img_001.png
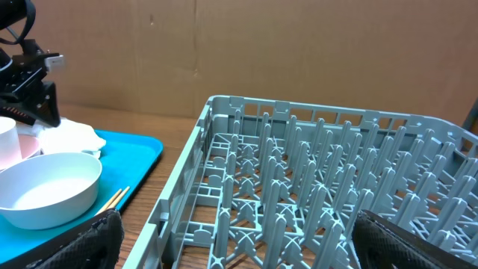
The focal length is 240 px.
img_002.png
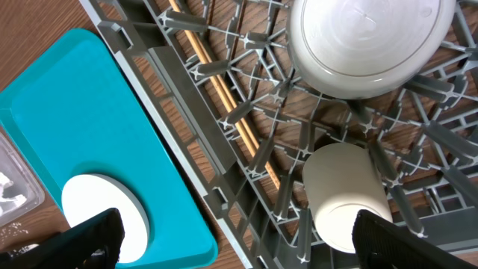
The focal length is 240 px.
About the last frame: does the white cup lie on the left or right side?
Right
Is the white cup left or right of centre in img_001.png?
Left
